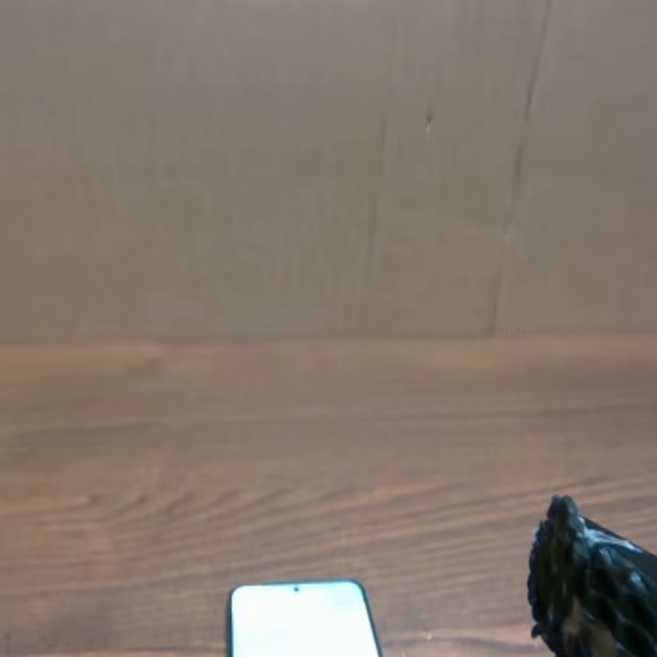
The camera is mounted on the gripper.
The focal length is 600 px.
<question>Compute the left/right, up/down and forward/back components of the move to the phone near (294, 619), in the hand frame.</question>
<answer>18 mm right / 204 mm down / 143 mm forward</answer>
